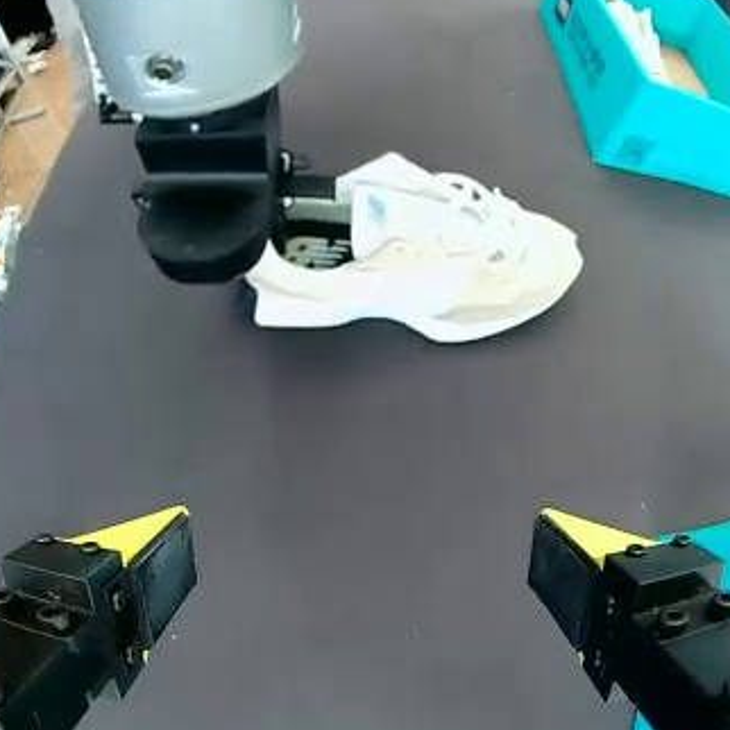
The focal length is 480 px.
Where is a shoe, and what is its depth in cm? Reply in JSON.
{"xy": [425, 252], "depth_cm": 33.1}
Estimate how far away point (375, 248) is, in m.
0.33
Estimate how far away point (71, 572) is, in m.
0.06
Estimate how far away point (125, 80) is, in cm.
15.1
